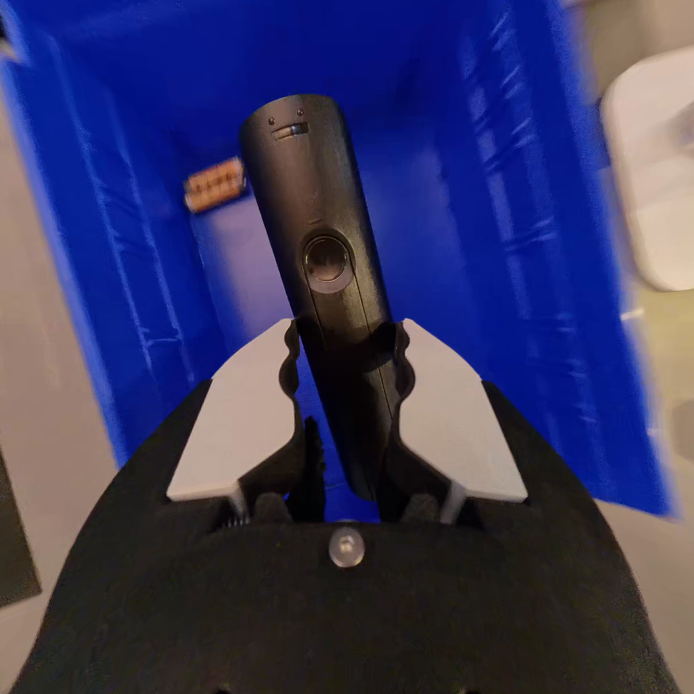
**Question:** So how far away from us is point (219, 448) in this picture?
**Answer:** 7.0 centimetres.

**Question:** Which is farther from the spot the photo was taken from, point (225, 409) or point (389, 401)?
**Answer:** Point (389, 401).

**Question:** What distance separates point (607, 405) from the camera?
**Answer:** 13.2 centimetres.

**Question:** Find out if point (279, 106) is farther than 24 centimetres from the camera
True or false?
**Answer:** False.

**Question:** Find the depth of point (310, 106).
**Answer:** 10.8 centimetres.

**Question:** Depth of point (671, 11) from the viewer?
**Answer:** 21.2 centimetres.

